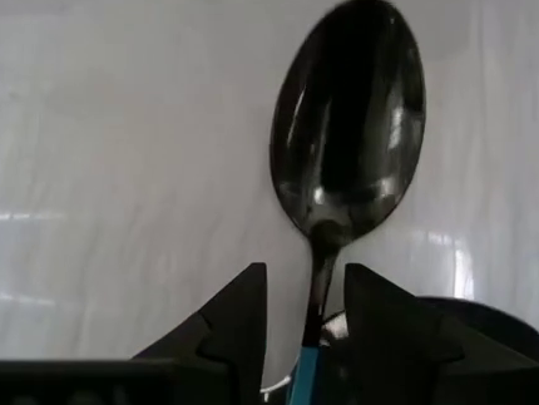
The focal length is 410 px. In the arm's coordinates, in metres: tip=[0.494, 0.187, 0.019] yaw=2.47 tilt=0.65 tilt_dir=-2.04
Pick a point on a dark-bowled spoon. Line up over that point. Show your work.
Dark-bowled spoon: pixel (346, 109)
Where the gripper would land: (307, 284)
Offset right in the picture ≈ 0.013 m
Offset up in the picture ≈ 0.048 m
Picture right, in the arm's axes = (cos(yaw), sin(yaw)) = (cos(2.47), sin(2.47)) = (-0.783, 0.622)
Picture up, in the arm's axes = (-sin(yaw), cos(yaw)) = (-0.622, -0.783)
Move = offset right × picture right + offset up × picture up = 0.013 × (-0.783, 0.622) + 0.048 × (-0.622, -0.783) = (-0.040, -0.029) m
Target = tip + move = (0.494, 0.187) + (-0.040, -0.029) = (0.454, 0.158) m
Length of the move = √((-0.040)² + (-0.029)²) = 0.049 m
Lined up already (within 0.02 m)? 0.049 ≥ 0.02, so no
